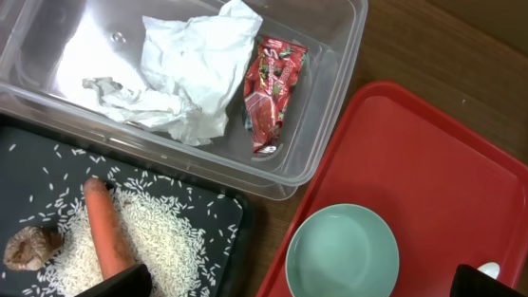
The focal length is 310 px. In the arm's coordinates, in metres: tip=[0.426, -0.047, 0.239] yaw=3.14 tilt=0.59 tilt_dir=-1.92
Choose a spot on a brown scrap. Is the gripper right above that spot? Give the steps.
Brown scrap: pixel (27, 249)
Spot straight below the gripper: (252, 222)
Error right in the picture ≈ -0.195 m
Error up in the picture ≈ -0.019 m
Picture right, in the arm's axes = (cos(yaw), sin(yaw)) = (cos(3.14), sin(3.14)) = (-1.000, 0.002)
Picture up, in the arm's axes = (-sin(yaw), cos(yaw)) = (-0.002, -1.000)
Move = error right × picture right + error up × picture up = -0.195 × (-1.000, 0.002) + (-0.019) × (-0.002, -1.000) = (0.195, 0.019) m
Target = tip + move = (0.426, -0.047) + (0.195, 0.019) = (0.621, -0.028) m
Distance to move = √(0.195² + 0.019²) = 0.196 m
Lined up (within 0.02 m)? 0.196 ≥ 0.02, so no
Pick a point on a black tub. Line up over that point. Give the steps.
Black tub: pixel (228, 236)
Spot straight below the gripper: (252, 222)
Error right in the picture ≈ -0.025 m
Error up in the picture ≈ -0.015 m
Picture right, in the arm's axes = (cos(yaw), sin(yaw)) = (cos(3.14), sin(3.14)) = (-1.000, 0.002)
Picture up, in the arm's axes = (-sin(yaw), cos(yaw)) = (-0.002, -1.000)
Move = error right × picture right + error up × picture up = -0.025 × (-1.000, 0.002) + (-0.015) × (-0.002, -1.000) = (0.025, 0.015) m
Target = tip + move = (0.426, -0.047) + (0.025, 0.015) = (0.451, -0.032) m
Distance to move = √(0.025² + 0.015²) = 0.029 m
Lined up to begin with (within 0.02 m)? 0.029 ≥ 0.02, so no
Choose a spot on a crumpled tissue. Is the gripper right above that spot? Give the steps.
Crumpled tissue: pixel (190, 65)
Spot straight below the gripper: (252, 222)
Error right in the picture ≈ -0.066 m
Error up in the picture ≈ 0.155 m
Picture right, in the arm's axes = (cos(yaw), sin(yaw)) = (cos(3.14), sin(3.14)) = (-1.000, 0.002)
Picture up, in the arm's axes = (-sin(yaw), cos(yaw)) = (-0.002, -1.000)
Move = error right × picture right + error up × picture up = -0.066 × (-1.000, 0.002) + 0.155 × (-0.002, -1.000) = (0.066, -0.155) m
Target = tip + move = (0.426, -0.047) + (0.066, -0.155) = (0.492, -0.202) m
Distance to move = √(0.066² + (-0.155)²) = 0.168 m
Lined up (within 0.02 m)? 0.168 ≥ 0.02, so no
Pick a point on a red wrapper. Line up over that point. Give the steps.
Red wrapper: pixel (271, 90)
Spot straight below the gripper: (252, 222)
Error right in the picture ≈ 0.015 m
Error up in the picture ≈ 0.139 m
Picture right, in the arm's axes = (cos(yaw), sin(yaw)) = (cos(3.14), sin(3.14)) = (-1.000, 0.002)
Picture up, in the arm's axes = (-sin(yaw), cos(yaw)) = (-0.002, -1.000)
Move = error right × picture right + error up × picture up = 0.015 × (-1.000, 0.002) + 0.139 × (-0.002, -1.000) = (-0.015, -0.139) m
Target = tip + move = (0.426, -0.047) + (-0.015, -0.139) = (0.411, -0.186) m
Distance to move = √((-0.015)² + (-0.139)²) = 0.140 m
Lined up to begin with (within 0.02 m)? 0.140 ≥ 0.02, so no
